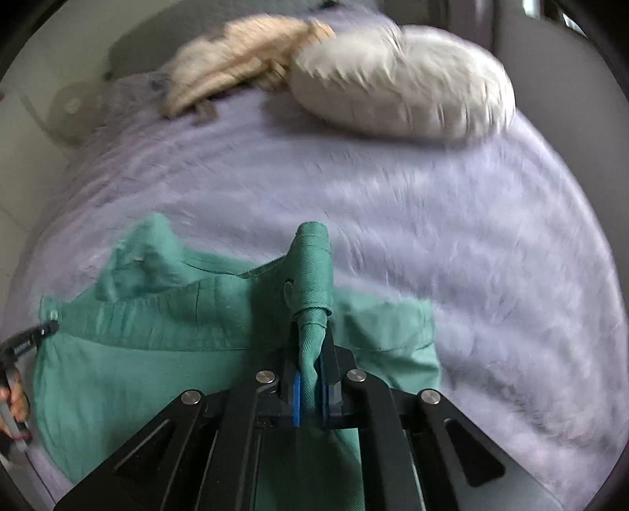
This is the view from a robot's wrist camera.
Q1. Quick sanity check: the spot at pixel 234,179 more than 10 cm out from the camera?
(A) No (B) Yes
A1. B

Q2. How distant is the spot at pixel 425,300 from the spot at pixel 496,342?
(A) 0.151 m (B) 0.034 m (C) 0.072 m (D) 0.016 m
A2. C

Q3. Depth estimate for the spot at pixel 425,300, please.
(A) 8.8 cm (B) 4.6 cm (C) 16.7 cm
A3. C

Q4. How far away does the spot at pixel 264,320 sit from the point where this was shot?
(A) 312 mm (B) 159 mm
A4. B

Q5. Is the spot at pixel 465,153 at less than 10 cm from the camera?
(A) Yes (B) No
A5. B

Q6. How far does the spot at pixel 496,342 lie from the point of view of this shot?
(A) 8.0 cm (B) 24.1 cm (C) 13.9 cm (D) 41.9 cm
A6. C

